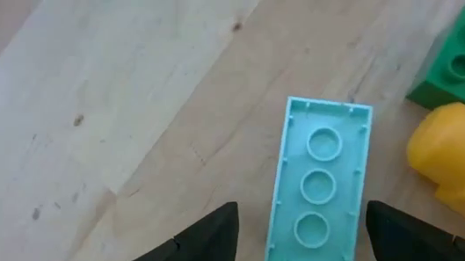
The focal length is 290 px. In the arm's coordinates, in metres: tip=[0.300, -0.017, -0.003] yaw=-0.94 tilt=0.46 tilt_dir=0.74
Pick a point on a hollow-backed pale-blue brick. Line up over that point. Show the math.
Hollow-backed pale-blue brick: pixel (318, 190)
Spot straight below the gripper: (300, 210)
Gap right in the picture ≈ 0.007 m
Gap up in the picture ≈ 0.008 m
Picture right, in the arm's axes = (cos(yaw), sin(yaw)) = (cos(-0.94), sin(-0.94)) = (0.590, -0.808)
Picture up, in the arm's axes = (-sin(yaw), cos(yaw)) = (0.808, 0.590)
Move = gap right × picture right + gap up × picture up = 0.007 × (0.590, -0.808) + 0.008 × (0.808, 0.590) = (0.011, -0.001) m
New position = tip + move = (0.300, -0.017) + (0.011, -0.001) = (0.311, -0.018) m
Distance to move = √(0.011² + (-0.001)²) = 0.011 m
Lined up to begin with (within 0.02 m)? 0.011 < 0.02, so yes
